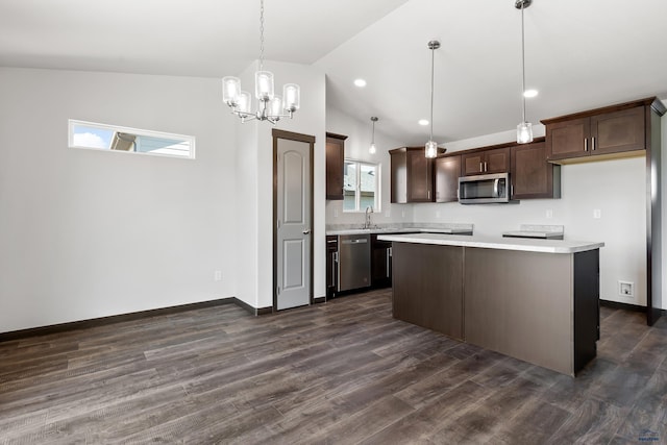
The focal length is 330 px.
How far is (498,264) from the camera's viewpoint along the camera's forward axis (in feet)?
9.21

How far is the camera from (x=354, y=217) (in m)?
5.82

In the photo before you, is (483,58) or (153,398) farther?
(483,58)

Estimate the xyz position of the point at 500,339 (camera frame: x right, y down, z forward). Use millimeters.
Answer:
(1415, 987, 2811)

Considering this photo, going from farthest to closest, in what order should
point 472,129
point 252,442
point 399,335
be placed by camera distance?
1. point 472,129
2. point 399,335
3. point 252,442

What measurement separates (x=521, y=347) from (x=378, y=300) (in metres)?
2.13

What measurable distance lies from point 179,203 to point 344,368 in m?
2.81

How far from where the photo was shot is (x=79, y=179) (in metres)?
3.44

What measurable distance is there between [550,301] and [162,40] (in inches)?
156

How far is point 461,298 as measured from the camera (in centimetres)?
309

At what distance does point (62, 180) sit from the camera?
335 centimetres

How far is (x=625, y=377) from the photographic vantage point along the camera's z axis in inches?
94.3

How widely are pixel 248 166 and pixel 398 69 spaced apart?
2.20 m

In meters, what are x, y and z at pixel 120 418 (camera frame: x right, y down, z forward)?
(-1.25, 1.15, 1.94)

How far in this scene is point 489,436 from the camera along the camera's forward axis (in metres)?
1.77

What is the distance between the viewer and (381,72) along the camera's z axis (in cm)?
423

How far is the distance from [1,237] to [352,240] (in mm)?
3868

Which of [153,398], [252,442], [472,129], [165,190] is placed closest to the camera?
[252,442]

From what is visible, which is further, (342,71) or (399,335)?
(342,71)

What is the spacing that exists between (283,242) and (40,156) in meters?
2.59

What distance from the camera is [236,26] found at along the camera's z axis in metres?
3.01

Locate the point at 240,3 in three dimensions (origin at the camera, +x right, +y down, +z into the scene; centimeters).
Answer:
(-75, -176, 267)

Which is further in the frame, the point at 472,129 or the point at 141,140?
the point at 472,129
